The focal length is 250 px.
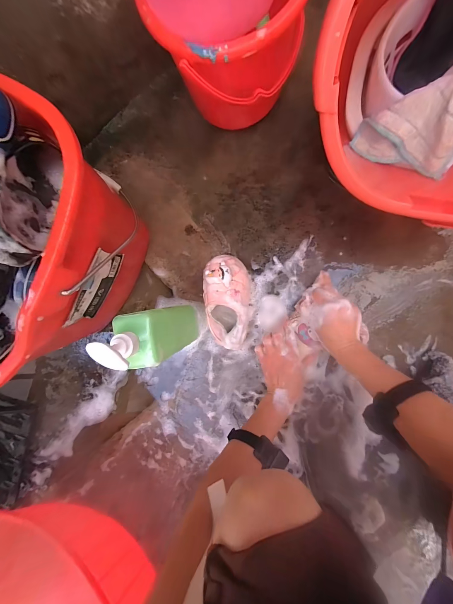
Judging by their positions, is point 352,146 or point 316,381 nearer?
point 352,146

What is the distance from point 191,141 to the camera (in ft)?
1.84

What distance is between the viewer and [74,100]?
51.0cm

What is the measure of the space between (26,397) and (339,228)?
1.05 meters

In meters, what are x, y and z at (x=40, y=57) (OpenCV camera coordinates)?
(-0.310, -0.408, 0.415)

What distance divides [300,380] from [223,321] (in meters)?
0.20

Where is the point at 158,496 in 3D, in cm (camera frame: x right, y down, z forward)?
(-16.1, 46.1, 58.8)

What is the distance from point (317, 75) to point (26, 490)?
1025mm

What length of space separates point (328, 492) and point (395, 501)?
12.5 cm

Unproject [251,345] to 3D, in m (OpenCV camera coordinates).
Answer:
(0.055, 0.095, 0.546)

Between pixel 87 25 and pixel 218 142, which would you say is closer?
pixel 87 25

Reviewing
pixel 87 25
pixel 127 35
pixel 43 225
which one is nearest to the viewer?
pixel 43 225

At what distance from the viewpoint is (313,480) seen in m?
0.52

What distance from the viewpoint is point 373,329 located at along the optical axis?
50.8 centimetres

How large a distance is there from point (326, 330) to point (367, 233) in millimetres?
230

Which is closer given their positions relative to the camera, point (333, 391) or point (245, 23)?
point (245, 23)

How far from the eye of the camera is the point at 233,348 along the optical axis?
1.672 feet

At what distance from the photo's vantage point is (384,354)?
19.89 inches

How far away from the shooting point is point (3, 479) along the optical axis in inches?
28.55

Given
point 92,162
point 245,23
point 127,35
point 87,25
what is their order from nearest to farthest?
point 245,23 < point 87,25 < point 127,35 < point 92,162

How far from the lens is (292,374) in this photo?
1.576 feet

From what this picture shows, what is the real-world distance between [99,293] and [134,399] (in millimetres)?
301

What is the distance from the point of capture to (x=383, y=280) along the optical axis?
0.50 m
